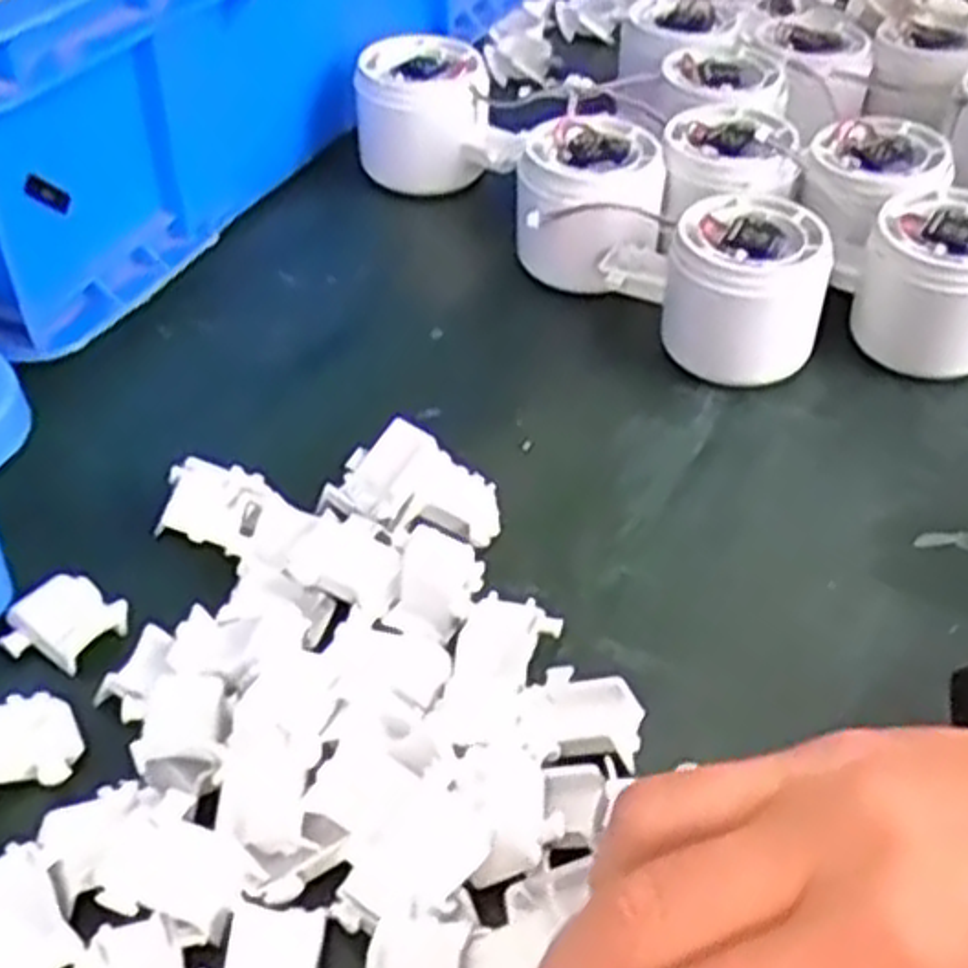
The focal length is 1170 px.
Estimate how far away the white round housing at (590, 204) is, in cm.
47.7
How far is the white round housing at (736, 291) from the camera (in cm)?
44.0
